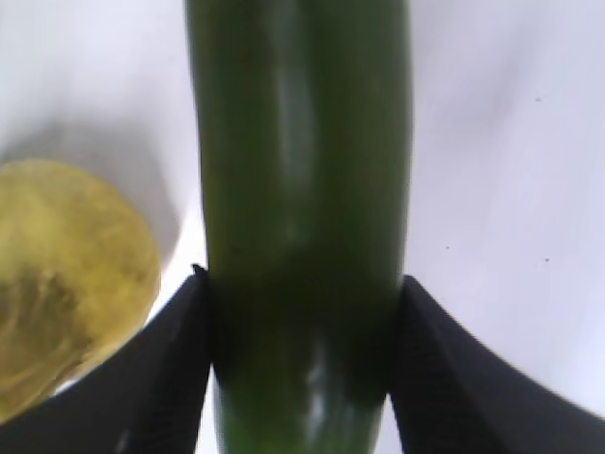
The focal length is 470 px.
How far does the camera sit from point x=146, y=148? 7.3 inches
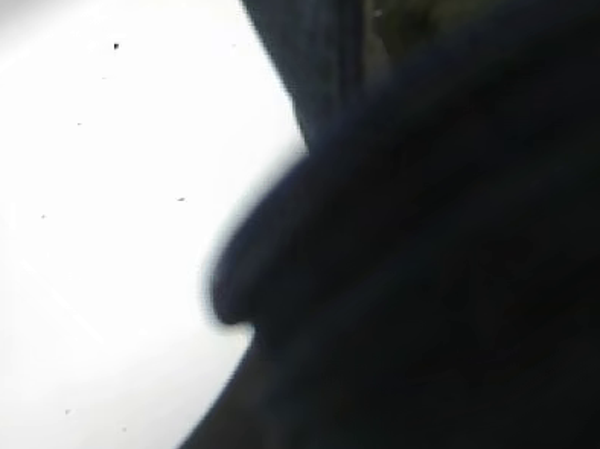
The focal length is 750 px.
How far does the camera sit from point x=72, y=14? 15.4 inches
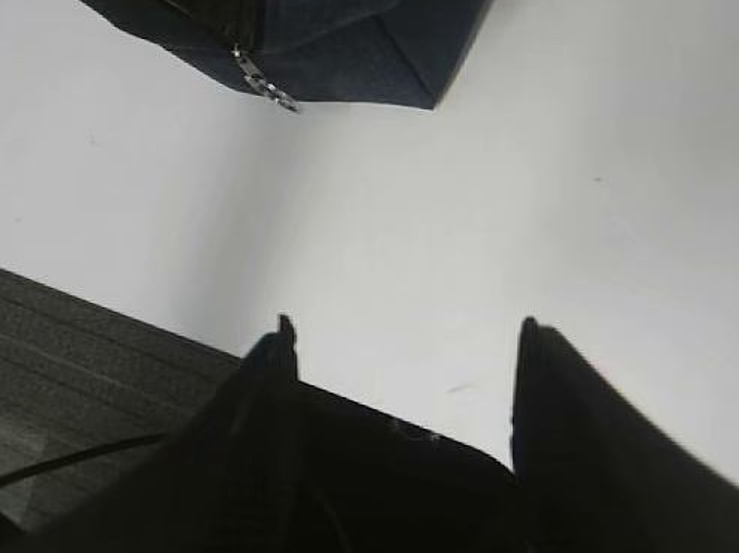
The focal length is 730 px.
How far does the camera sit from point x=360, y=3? 9.6 inches
